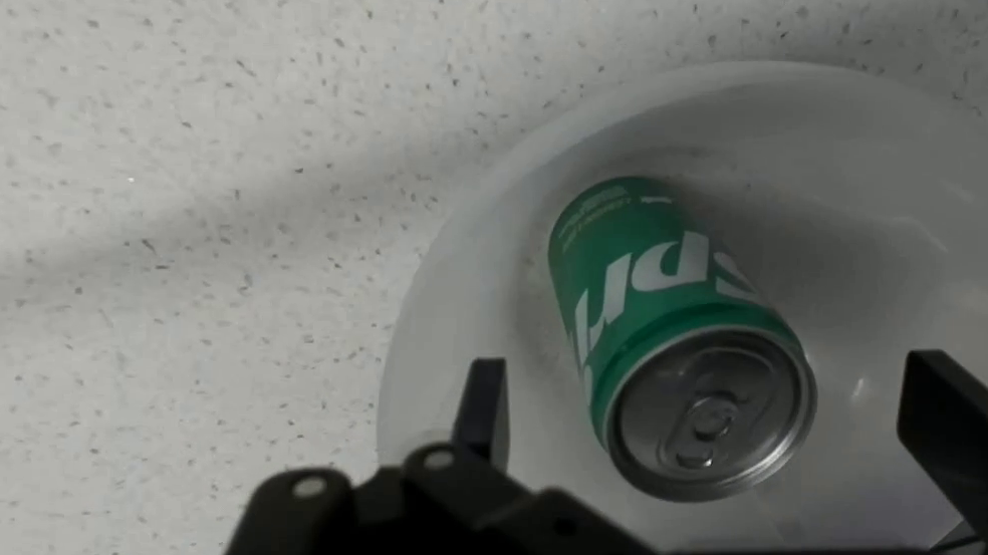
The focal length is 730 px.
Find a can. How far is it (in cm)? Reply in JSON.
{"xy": [696, 376], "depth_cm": 17.6}
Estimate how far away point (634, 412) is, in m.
0.178
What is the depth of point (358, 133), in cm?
23.7
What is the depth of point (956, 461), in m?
0.137
